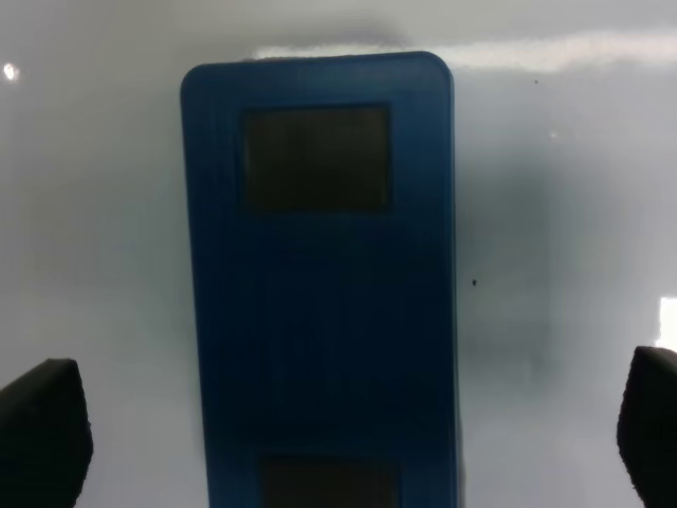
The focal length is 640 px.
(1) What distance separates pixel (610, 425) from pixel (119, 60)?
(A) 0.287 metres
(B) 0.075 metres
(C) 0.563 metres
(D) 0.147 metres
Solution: (D)
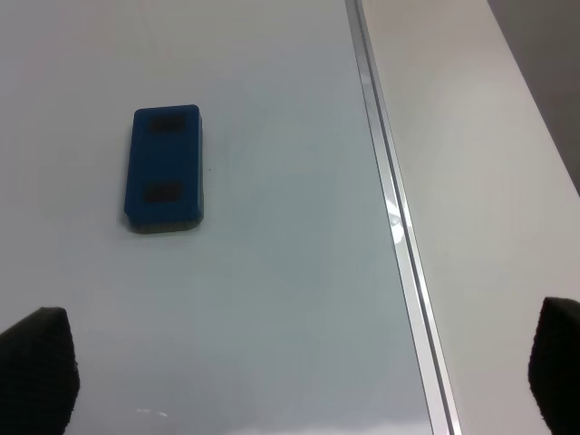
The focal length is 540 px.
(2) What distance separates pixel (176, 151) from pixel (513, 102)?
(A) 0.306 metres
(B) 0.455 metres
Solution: (A)
